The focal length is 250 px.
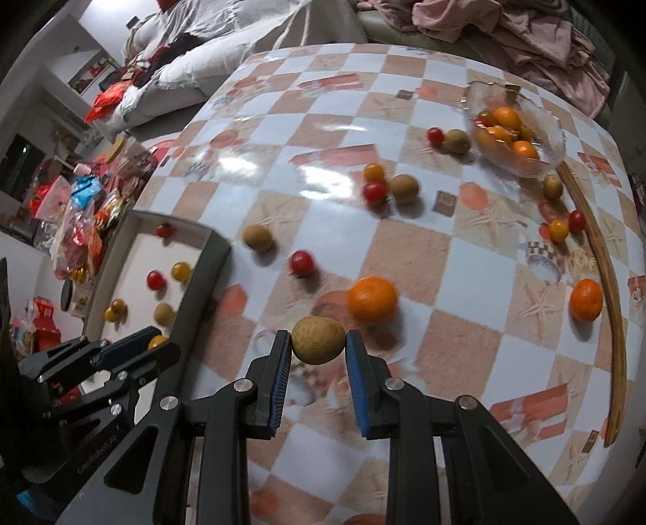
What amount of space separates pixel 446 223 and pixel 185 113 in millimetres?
2066

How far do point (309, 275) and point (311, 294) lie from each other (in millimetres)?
16

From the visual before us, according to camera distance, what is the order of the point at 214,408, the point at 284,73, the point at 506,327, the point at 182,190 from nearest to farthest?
the point at 214,408, the point at 506,327, the point at 182,190, the point at 284,73

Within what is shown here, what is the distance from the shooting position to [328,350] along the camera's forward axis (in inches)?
4.51

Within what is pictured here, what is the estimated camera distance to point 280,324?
8.15 inches

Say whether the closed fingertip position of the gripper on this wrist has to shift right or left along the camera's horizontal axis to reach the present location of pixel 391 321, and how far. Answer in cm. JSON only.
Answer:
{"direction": "right", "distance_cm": 5.6}

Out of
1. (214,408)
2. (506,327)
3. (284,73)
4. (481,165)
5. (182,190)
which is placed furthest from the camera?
(284,73)

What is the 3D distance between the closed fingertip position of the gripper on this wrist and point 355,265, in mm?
92

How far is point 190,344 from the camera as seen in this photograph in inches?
8.65

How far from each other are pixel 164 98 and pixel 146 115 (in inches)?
18.77

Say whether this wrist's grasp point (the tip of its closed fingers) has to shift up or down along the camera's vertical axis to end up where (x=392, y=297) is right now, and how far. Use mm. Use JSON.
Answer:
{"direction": "up", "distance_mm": 22}

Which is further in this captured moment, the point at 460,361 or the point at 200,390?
the point at 200,390

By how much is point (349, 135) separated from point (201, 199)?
0.640 feet

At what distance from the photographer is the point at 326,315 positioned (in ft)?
0.653

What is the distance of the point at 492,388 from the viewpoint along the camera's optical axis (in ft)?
0.473

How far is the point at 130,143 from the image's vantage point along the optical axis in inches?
22.34

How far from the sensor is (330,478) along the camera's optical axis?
15.6 cm

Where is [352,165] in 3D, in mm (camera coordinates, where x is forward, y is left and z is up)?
(233, -36, 112)

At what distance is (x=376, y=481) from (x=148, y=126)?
2.728 metres

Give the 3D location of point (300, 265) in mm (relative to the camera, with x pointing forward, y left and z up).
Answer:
(196, 13, 8)

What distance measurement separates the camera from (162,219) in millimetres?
257

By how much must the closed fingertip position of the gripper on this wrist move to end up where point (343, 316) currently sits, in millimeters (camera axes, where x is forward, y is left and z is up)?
(66, -20, 4)

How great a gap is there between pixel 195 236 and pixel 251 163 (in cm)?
10.9

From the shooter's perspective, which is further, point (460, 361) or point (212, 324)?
point (212, 324)

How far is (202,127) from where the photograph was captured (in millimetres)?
342

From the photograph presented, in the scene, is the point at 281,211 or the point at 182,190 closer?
the point at 281,211

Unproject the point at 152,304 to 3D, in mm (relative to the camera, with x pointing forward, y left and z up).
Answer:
(249, 197, -34)
